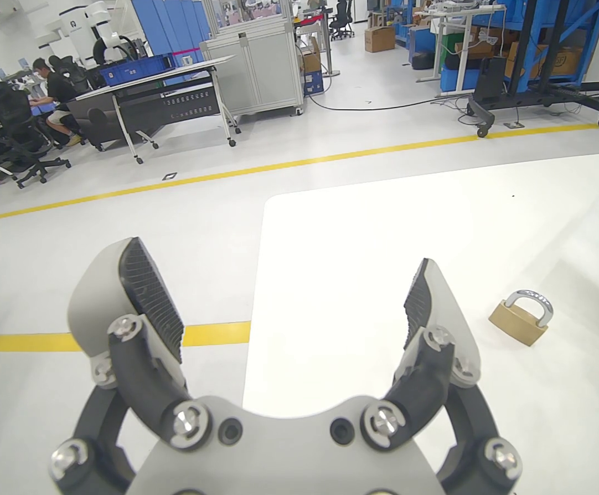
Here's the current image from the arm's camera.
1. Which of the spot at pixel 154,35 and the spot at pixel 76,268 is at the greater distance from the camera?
the spot at pixel 154,35
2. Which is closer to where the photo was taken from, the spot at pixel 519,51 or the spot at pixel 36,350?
the spot at pixel 36,350
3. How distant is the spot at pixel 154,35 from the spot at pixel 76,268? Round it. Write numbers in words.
twenty feet
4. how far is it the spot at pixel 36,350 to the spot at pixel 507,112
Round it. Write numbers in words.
twelve feet
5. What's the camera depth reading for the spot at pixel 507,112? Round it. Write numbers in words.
seven feet
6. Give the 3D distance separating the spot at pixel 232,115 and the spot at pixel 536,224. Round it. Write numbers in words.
eleven feet
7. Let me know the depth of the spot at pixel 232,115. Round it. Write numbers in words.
ten feet
